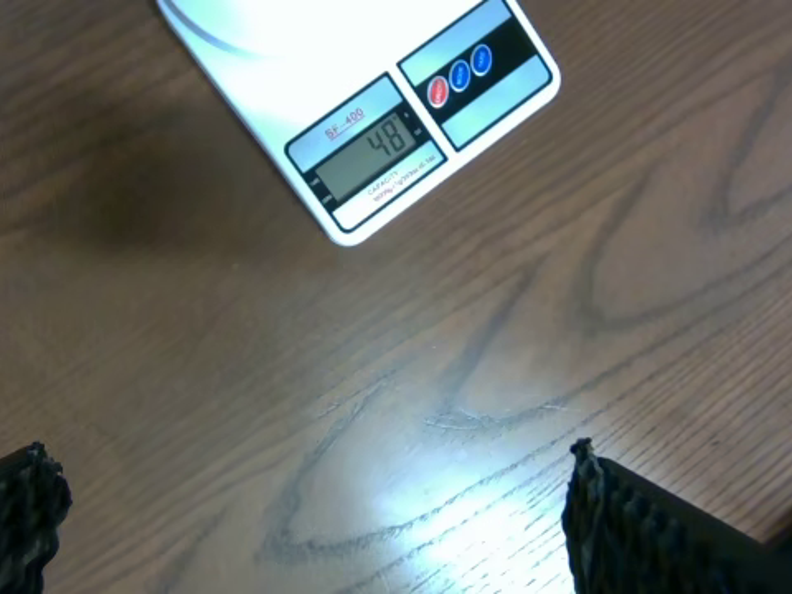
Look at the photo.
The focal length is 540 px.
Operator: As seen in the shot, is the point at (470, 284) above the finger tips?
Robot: yes
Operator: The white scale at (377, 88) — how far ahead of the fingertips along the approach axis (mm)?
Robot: 221
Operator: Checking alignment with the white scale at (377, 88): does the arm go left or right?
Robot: right
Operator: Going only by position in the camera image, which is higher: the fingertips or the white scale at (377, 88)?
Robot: the white scale at (377, 88)
